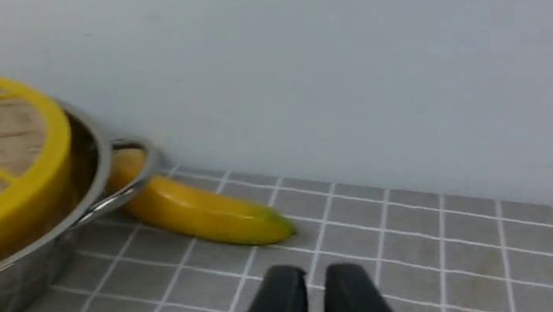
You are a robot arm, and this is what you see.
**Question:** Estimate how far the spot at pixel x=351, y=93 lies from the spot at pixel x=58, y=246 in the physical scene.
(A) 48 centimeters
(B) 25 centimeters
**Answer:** B

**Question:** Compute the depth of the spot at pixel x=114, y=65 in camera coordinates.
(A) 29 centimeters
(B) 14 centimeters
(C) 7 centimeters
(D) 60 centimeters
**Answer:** D

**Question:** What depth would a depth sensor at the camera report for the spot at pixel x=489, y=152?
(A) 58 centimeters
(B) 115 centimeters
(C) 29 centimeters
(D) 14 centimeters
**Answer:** A

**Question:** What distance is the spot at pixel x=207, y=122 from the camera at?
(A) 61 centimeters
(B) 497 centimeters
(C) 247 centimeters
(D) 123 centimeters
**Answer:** A

